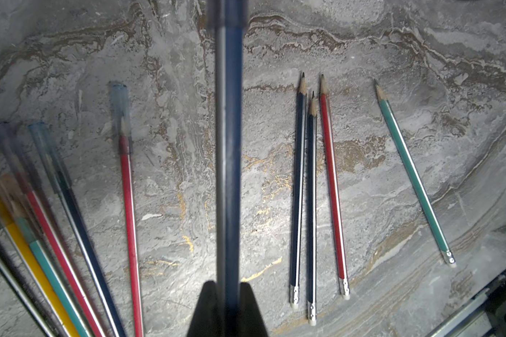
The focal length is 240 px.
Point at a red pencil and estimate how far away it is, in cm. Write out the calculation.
Pixel: (326, 115)
Endpoints: (321, 74), (345, 299)
Apparent size = √((345 − 321)² + (299 − 74)²) = 226 px
Physical size ≈ 18.4 cm
Distance = focal length × physical size ÷ apparent size = 240 × 18.4 ÷ 226 = 19.5 cm
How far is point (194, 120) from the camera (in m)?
0.188
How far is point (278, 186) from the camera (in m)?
0.204
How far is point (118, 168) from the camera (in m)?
0.180
